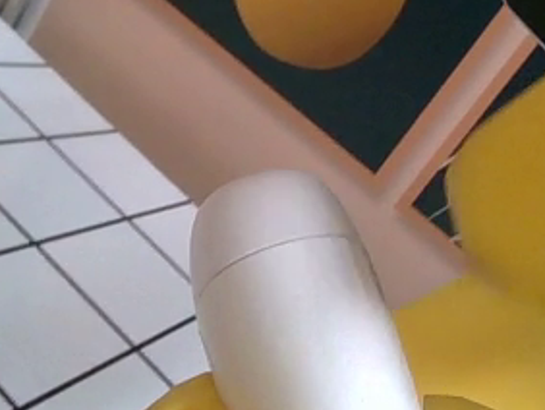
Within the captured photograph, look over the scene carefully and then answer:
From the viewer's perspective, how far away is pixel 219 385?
83 mm

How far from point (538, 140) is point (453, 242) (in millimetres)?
608

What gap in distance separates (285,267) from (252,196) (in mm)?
11

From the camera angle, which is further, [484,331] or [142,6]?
[142,6]

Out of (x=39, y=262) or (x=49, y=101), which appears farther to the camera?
(x=49, y=101)

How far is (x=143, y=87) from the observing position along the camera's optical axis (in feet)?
2.522

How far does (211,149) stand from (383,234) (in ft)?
0.615

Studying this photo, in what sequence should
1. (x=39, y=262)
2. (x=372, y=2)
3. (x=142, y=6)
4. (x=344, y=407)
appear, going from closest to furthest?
(x=344, y=407)
(x=39, y=262)
(x=372, y=2)
(x=142, y=6)

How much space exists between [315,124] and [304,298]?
0.627 m

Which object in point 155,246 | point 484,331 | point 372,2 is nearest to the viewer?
point 484,331

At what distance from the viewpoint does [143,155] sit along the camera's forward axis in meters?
0.707

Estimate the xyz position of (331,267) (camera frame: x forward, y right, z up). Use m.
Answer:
(0.081, 0.006, -0.007)

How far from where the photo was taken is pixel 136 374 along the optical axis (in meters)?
0.477

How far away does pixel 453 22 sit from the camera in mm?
632

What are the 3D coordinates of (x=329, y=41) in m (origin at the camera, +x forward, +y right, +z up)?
(0.681, 0.052, 0.148)

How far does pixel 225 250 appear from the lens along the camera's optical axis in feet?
0.276

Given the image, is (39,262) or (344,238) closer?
(344,238)

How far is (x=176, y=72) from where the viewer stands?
0.751 metres

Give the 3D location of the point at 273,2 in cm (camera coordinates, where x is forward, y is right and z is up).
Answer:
(69.9, 0.1, 18.7)

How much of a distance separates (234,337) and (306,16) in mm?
635

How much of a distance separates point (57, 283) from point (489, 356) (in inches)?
15.72

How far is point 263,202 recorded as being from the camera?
0.086 metres

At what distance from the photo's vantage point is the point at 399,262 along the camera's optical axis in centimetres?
68.3
